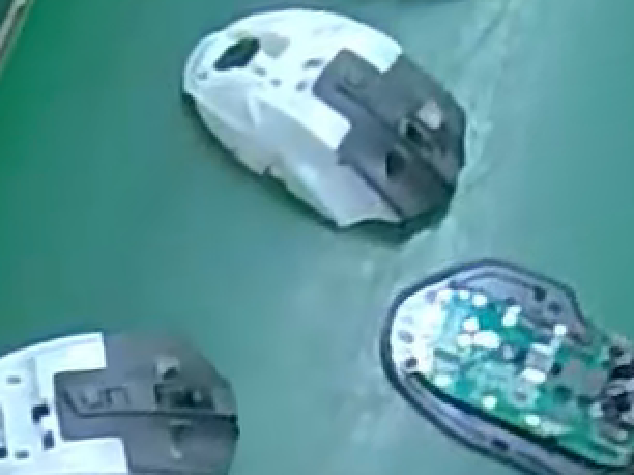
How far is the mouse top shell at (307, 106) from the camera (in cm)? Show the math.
Opposite edges: (202, 39), (450, 204)
Physical size ≈ 11.7 cm
Size in the image = √((450 - 202)² + (204 - 39)²) = 298 px
Focal length ≈ 1440 px
Distance from the camera = focal length · physical size / size in the image = 1440 · 11.7 / 298 = 56.5 cm
